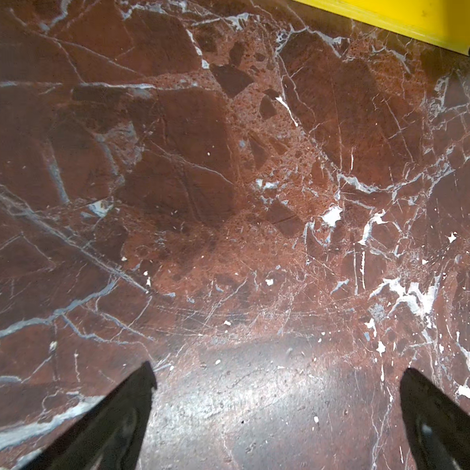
The camera sees the marble @ (252, 194) at a depth of 0.204 m.
For alignment with the marble @ (252, 194), the direction of travel is left.
In the wrist camera image, pointing straight at the marble @ (252, 194) requires the gripper to move up.
